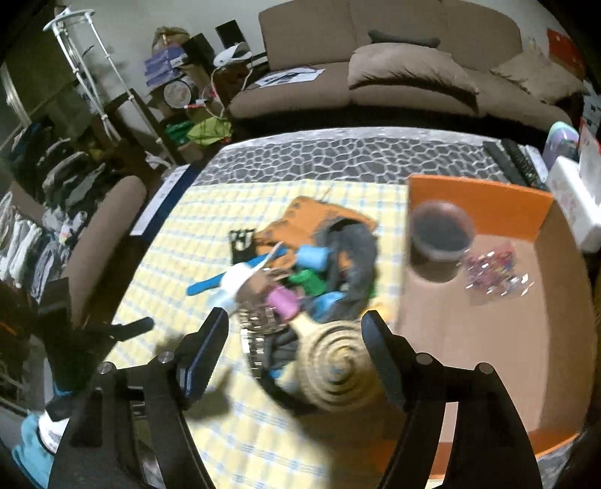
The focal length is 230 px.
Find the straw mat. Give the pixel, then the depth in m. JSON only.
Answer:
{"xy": [338, 369], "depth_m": 0.190}

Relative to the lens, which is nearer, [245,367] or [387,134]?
[245,367]

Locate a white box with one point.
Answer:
(579, 203)

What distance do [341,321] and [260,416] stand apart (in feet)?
0.482

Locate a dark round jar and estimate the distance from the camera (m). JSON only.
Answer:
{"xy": [440, 233], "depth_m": 0.217}

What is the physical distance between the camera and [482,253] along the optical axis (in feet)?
0.786

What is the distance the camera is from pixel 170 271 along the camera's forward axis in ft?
1.256

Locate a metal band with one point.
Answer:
(255, 339)

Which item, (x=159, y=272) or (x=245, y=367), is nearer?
(x=245, y=367)

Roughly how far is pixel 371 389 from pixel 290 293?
0.124 metres

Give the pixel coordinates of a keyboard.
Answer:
[515, 158]

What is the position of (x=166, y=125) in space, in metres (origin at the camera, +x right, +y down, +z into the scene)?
(-1.020, -0.986, 1.432)

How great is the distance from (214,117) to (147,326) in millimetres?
1246

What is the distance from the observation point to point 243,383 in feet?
0.788

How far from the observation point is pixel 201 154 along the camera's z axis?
136.4 centimetres

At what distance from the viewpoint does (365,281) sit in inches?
7.95

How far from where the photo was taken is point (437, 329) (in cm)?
21.5

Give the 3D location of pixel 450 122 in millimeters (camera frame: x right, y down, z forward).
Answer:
(629, -516, 678)

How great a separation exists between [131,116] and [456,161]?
183.8 cm

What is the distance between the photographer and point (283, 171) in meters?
0.454

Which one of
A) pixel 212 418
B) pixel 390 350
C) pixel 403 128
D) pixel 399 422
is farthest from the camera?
pixel 403 128

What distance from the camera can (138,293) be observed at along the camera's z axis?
0.377 metres
